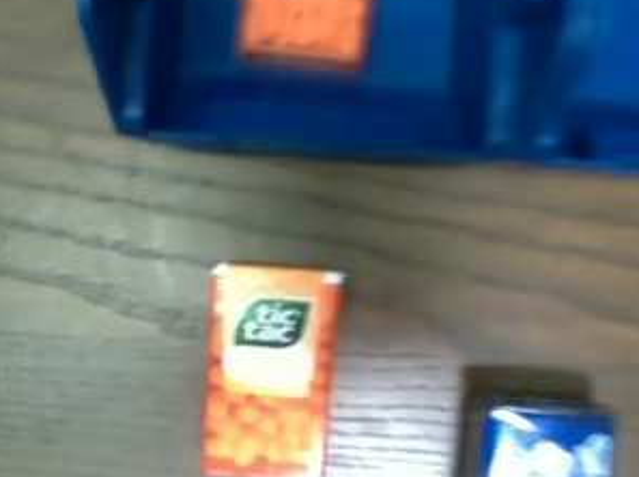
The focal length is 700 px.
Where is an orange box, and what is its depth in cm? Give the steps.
Location: (276, 304)
Edges: (210, 368), (332, 378)
Apparent span = sqrt((332 - 210)^2 + (378 - 368)^2) = 122 px
True span: about 3.6 cm
Distance from the camera = focal length * true span / apparent span = 700 * 3.6 / 122 = 20.7 cm
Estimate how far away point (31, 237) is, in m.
0.22
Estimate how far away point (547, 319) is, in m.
0.22
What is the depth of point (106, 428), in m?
0.22
